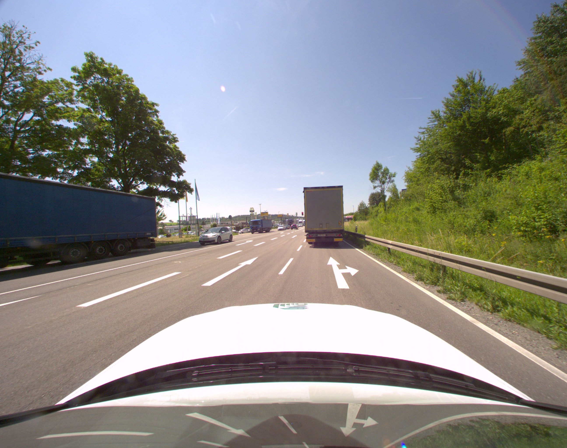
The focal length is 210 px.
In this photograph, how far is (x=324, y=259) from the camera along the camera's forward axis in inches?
366

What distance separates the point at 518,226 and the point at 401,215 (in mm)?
17703

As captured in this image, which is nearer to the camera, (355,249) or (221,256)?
(221,256)

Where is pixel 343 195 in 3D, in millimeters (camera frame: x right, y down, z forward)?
(3601, -1683, 13503)

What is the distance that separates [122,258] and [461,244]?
55.8ft

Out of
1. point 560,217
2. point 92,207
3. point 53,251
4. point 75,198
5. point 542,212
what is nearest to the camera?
point 560,217

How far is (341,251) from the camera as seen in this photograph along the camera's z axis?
39.2ft

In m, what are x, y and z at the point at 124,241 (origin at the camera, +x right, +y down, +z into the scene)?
(-10.64, 1.23, 13.88)

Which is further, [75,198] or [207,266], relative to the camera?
[75,198]

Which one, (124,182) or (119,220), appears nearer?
(119,220)

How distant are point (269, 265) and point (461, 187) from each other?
16.8 m

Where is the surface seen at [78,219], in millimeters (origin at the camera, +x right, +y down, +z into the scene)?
(-10962, -185, 11119)

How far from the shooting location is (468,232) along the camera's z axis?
10.5 m

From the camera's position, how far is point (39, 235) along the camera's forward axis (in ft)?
31.3

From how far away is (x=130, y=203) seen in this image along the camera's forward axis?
14.3 meters

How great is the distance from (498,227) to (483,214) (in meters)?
1.96

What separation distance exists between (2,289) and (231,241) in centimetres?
1599

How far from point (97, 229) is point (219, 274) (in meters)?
10.3

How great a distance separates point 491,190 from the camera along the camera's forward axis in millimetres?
14587

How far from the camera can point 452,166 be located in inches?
965

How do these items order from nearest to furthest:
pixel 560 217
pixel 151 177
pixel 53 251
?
1. pixel 560 217
2. pixel 53 251
3. pixel 151 177

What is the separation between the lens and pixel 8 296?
17.3ft

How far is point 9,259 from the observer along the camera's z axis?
8.66 meters
